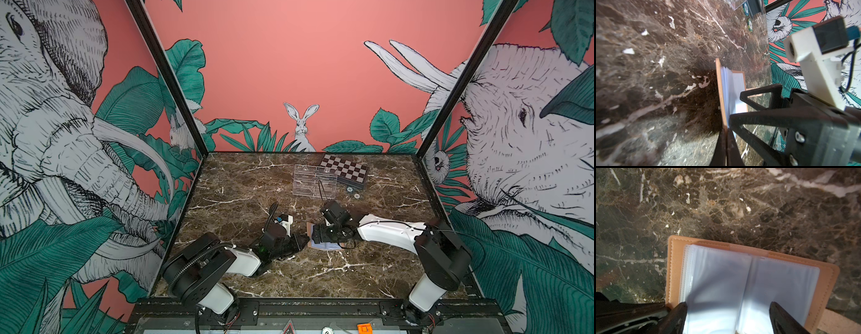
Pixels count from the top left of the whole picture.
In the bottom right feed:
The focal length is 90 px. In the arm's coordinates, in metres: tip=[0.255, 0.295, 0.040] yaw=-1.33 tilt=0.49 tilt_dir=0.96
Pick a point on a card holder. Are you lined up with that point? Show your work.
Card holder: at (827, 282)
Spot straight below the gripper: (727, 305)
Offset right in the image ≈ 0.092 m
Offset up in the image ≈ 0.025 m
Image right, in the arm's axes = (cos(yaw), sin(yaw)) = (cos(-1.33), sin(-1.33)) = (0.238, -0.971)
Image up, in the arm's axes = (-sin(yaw), cos(yaw)) = (0.971, 0.238)
Move = offset right × image right + offset up × image up = 0.092 × (0.238, -0.971) + 0.025 × (0.971, 0.238) = (0.046, -0.083) m
Target = tip + move = (0.255, 0.295) + (0.046, -0.083) = (0.301, 0.212) m
Length of the move = √(0.046² + (-0.083)²) = 0.095 m
Lined up (within 0.02 m)? 0.095 ≥ 0.02, so no
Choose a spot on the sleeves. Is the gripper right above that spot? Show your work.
Sleeves: at (718, 275)
Spot straight below the gripper: (727, 305)
Offset right in the image ≈ -0.009 m
Offset up in the image ≈ 0.029 m
Image right, in the arm's axes = (cos(yaw), sin(yaw)) = (cos(-1.33), sin(-1.33)) = (0.238, -0.971)
Image up, in the arm's axes = (-sin(yaw), cos(yaw)) = (0.971, 0.238)
Move = offset right × image right + offset up × image up = -0.009 × (0.238, -0.971) + 0.029 × (0.971, 0.238) = (0.026, 0.016) m
Target = tip + move = (0.255, 0.295) + (0.026, 0.016) = (0.281, 0.311) m
Length of the move = √(0.026² + 0.016²) = 0.031 m
Lined up (within 0.02 m)? 0.031 ≥ 0.02, so no
